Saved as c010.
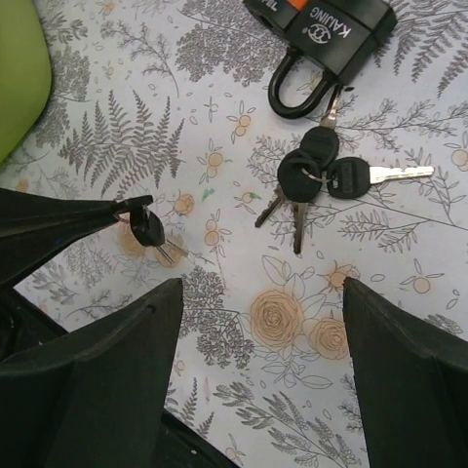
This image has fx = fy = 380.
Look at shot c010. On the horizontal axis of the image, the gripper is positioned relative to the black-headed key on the left.
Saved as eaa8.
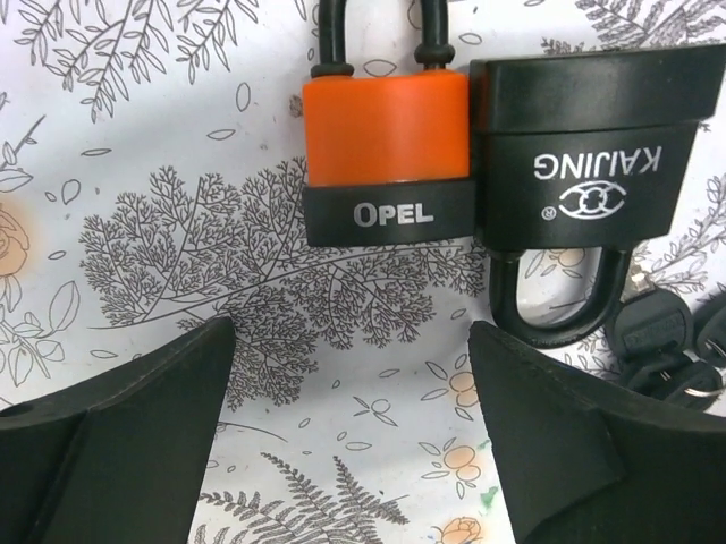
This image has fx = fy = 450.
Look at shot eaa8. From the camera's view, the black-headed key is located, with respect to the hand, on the right.
